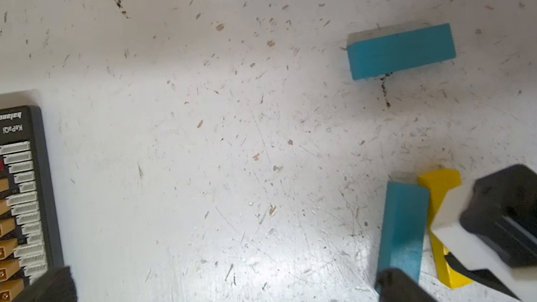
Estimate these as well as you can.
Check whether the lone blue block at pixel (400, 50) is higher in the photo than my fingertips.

Yes.

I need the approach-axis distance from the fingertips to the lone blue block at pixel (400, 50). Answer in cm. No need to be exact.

20 cm.

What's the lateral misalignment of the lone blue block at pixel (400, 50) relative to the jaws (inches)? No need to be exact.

Right by 6 in.

